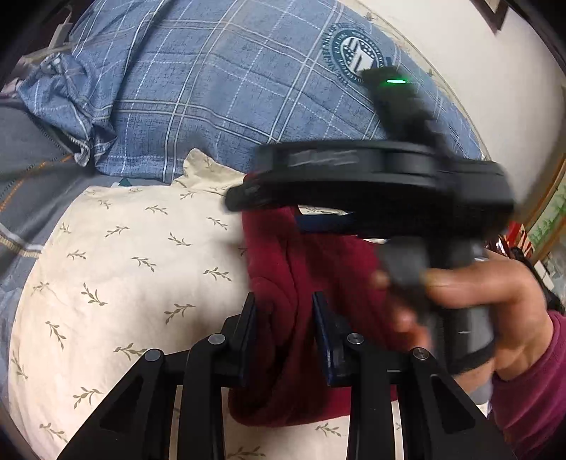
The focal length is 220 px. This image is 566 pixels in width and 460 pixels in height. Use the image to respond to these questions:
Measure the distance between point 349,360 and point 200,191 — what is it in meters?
0.231

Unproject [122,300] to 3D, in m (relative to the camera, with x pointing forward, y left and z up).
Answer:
(0.109, 0.103, -0.040)

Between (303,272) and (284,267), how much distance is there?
0.54 inches

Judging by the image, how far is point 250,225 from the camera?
15.7cm

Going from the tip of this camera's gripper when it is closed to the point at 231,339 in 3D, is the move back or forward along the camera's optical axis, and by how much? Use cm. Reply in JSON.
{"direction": "back", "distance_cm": 5.2}

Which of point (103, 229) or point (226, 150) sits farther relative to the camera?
point (226, 150)

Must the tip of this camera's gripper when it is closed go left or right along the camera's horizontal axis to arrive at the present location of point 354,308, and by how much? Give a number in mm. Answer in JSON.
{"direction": "right", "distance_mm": 49}

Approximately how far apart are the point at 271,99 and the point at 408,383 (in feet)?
1.128

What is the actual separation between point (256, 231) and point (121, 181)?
0.221m

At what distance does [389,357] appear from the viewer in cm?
6.7

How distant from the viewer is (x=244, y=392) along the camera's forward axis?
3.59 inches

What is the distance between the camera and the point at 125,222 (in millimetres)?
158

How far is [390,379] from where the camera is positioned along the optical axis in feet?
0.205

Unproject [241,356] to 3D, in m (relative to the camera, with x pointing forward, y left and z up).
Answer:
(0.072, 0.015, -0.044)

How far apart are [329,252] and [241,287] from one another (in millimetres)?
73

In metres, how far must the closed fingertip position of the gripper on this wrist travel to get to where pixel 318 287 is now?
0.025

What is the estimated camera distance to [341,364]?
0.227 feet

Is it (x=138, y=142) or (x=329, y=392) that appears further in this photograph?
(x=138, y=142)

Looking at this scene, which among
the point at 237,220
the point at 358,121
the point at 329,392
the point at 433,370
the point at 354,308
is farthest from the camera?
the point at 358,121

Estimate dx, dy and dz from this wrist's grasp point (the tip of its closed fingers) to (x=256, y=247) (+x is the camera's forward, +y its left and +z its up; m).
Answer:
(0.013, 0.017, 0.028)

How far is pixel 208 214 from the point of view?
21.0 centimetres

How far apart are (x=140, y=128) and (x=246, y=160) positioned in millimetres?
160

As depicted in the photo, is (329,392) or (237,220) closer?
(329,392)

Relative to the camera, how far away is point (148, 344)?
0.100 meters

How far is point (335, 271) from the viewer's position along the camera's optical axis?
0.505ft

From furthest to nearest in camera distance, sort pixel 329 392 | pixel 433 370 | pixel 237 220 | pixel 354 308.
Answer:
pixel 237 220 → pixel 354 308 → pixel 329 392 → pixel 433 370

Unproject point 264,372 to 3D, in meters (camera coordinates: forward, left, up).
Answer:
(0.098, 0.009, -0.070)
